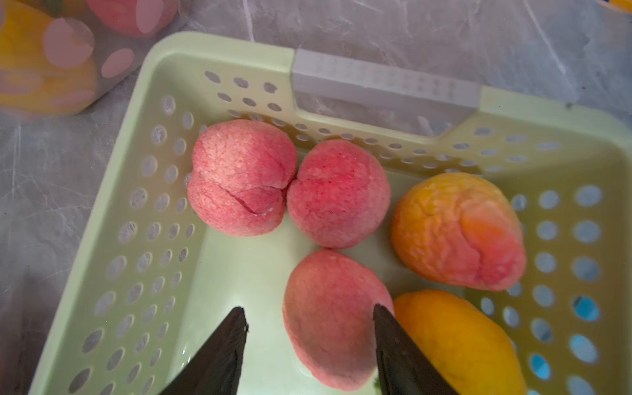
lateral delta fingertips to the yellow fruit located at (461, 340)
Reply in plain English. Best guess: 6.8 centimeters to the right.
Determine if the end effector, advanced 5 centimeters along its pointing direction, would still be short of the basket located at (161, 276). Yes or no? No.
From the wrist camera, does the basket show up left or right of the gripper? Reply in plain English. Going by the photo, left.
